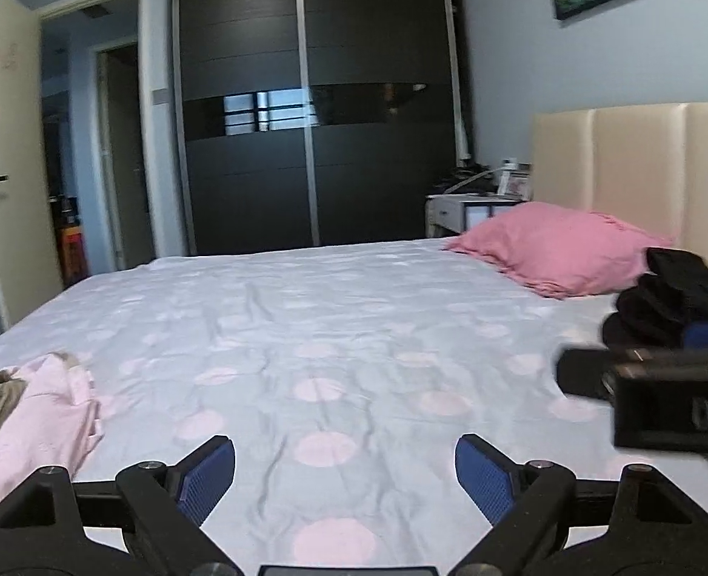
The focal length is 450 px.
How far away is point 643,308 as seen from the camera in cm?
58.1

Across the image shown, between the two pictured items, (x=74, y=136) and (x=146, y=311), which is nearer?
(x=146, y=311)

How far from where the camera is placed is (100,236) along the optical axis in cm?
333.3

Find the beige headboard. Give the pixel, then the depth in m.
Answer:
[678, 172], 1.025 m

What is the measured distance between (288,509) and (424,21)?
276.2 centimetres

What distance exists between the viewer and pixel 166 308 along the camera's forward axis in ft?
3.511

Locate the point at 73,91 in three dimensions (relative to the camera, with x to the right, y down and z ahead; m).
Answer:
(-2.304, -1.692, 3.003)

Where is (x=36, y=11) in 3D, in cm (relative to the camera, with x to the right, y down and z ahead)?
(-194.6, -179.7, 191.7)

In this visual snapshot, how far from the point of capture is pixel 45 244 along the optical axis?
2.242 meters

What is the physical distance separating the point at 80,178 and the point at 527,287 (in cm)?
355.3

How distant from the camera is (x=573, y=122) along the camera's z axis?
1518 millimetres

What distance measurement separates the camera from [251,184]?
2.523m

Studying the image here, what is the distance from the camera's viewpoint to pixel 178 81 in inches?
91.42

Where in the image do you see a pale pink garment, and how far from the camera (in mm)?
[42,421], 423 mm

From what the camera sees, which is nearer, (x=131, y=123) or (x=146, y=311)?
(x=146, y=311)

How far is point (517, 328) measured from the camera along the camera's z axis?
82.0cm

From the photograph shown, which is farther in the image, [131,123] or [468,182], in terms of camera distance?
[131,123]

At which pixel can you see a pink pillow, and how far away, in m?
(557, 245), 1.102 m

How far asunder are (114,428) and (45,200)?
244.6 cm

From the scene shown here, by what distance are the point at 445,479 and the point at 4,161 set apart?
8.055 feet
